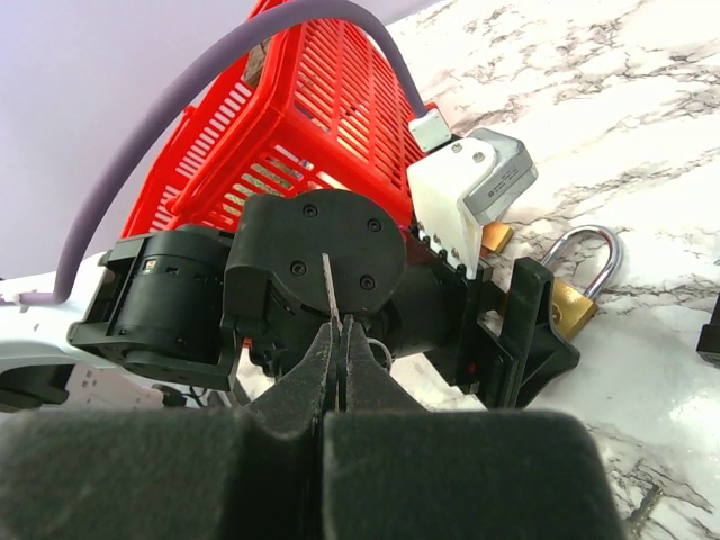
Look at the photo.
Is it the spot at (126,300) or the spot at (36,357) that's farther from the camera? The spot at (36,357).
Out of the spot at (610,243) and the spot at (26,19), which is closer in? The spot at (610,243).
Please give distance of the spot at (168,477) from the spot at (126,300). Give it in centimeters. Approximately 22 centimeters.
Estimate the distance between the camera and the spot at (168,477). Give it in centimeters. Approximately 3 centimeters.
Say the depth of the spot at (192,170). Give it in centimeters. Approximately 74 centimeters.
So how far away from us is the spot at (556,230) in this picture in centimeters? Approximately 37 centimeters.
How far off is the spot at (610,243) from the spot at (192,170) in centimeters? Approximately 65 centimeters.
